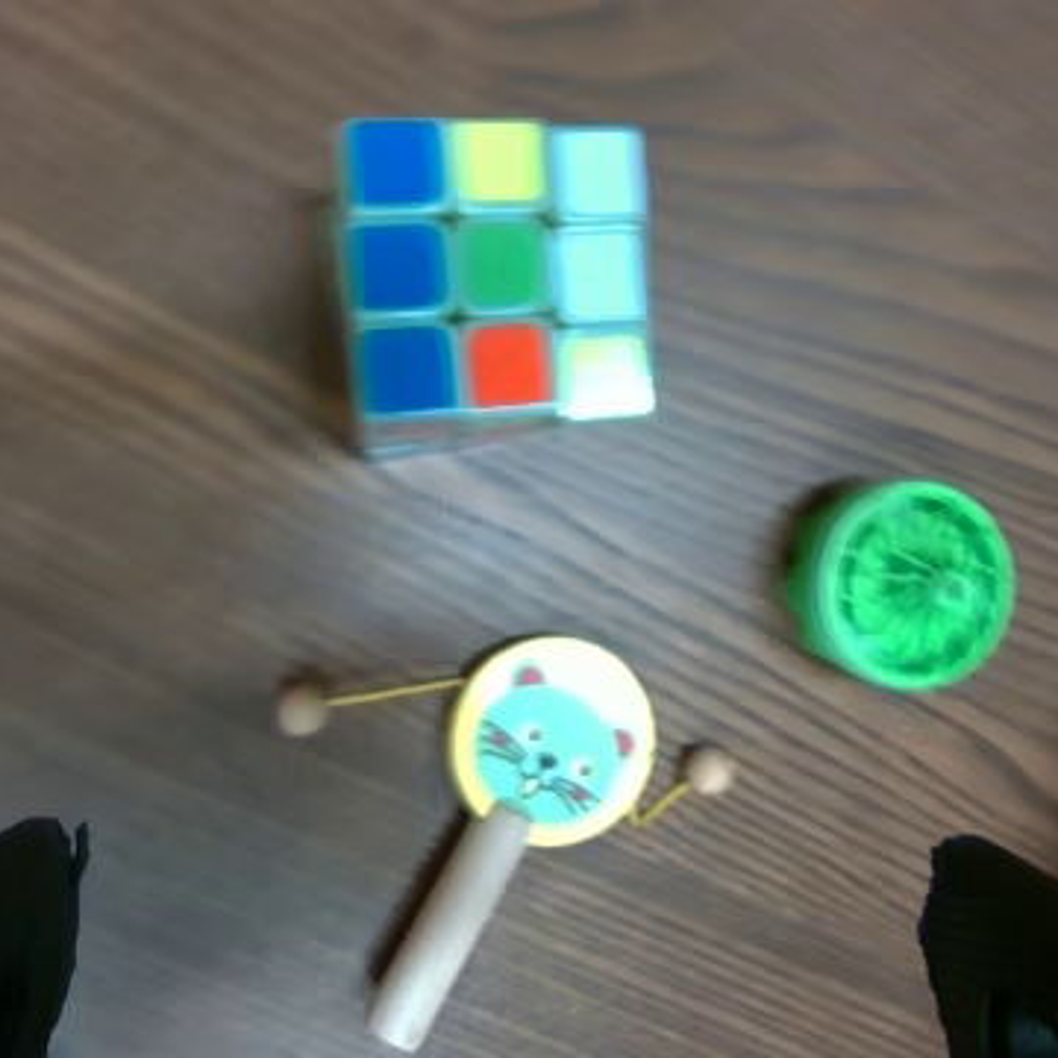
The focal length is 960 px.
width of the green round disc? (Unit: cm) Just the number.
5.5
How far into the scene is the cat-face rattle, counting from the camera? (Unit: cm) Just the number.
22.9
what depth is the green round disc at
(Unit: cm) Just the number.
23.2
